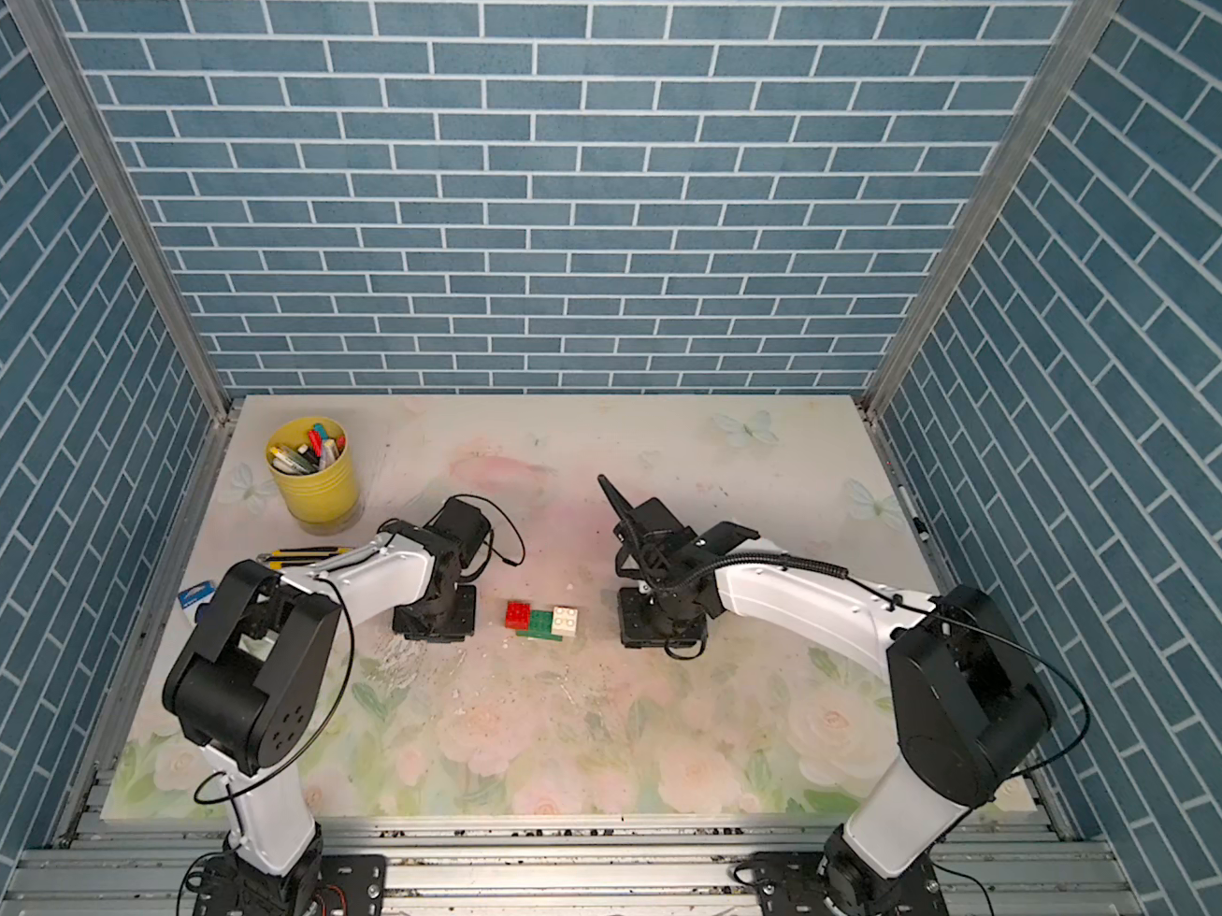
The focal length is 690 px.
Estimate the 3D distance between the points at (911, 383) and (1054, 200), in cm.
37.2
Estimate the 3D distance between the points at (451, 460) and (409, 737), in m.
0.46
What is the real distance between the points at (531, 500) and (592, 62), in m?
0.61
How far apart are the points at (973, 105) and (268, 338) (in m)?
1.07
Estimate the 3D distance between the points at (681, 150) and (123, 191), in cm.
75.6
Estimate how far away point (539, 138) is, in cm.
90.2
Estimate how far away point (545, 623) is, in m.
0.94
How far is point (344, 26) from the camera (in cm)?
80.4
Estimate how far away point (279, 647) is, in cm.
49.5
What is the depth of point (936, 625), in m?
0.51
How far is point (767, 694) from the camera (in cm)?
90.3
